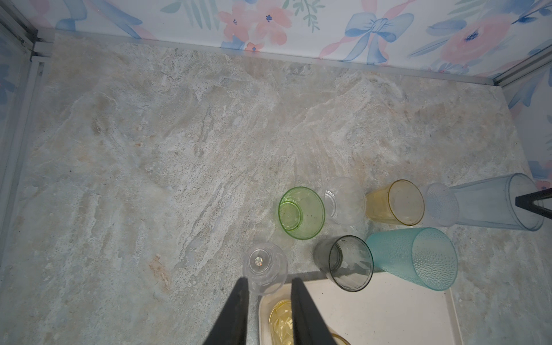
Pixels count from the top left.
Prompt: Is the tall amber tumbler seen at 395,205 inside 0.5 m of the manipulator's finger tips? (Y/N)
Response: Y

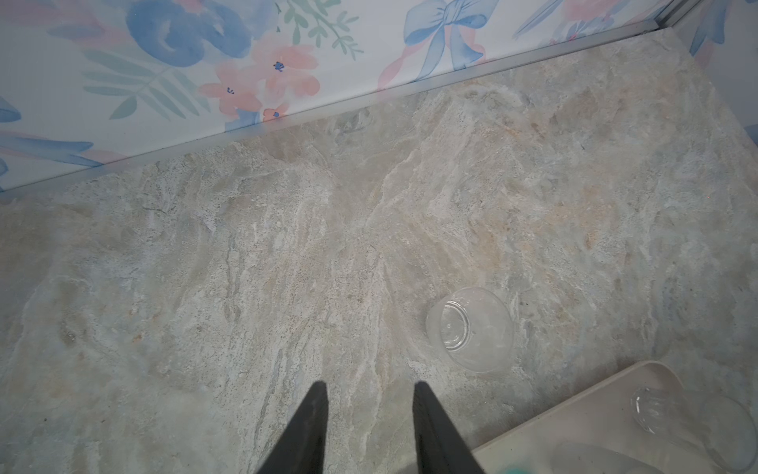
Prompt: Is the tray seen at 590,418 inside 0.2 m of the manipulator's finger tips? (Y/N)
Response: N

